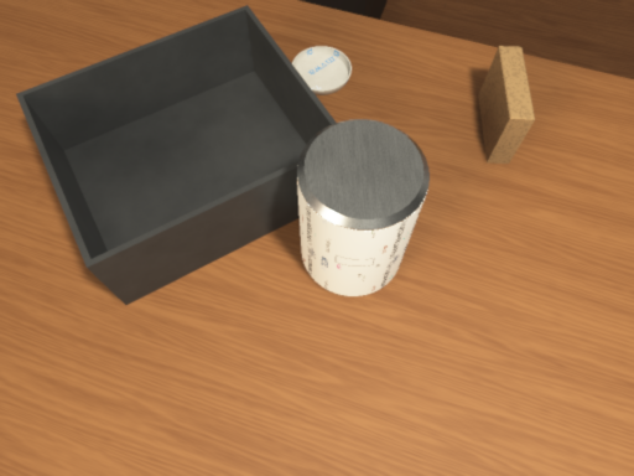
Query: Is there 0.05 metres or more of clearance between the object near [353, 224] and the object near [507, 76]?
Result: yes
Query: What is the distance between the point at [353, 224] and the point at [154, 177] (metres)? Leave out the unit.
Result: 0.21
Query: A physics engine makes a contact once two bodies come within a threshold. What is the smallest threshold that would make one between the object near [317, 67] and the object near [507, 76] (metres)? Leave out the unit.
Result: 0.11
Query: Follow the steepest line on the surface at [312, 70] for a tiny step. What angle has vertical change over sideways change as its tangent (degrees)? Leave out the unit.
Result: 0
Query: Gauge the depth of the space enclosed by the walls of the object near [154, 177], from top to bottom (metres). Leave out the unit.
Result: 0.06
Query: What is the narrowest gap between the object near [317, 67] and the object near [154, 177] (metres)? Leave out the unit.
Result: 0.02
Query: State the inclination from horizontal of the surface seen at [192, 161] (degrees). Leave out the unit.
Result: 0
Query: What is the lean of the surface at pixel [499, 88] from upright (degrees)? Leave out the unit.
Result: 1
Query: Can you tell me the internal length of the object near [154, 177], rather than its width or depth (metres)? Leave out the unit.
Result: 0.17
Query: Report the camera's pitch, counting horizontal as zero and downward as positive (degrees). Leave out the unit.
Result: 63
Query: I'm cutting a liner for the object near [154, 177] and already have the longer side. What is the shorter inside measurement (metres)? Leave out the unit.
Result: 0.15
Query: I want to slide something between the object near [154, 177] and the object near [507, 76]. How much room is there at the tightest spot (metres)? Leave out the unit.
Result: 0.12
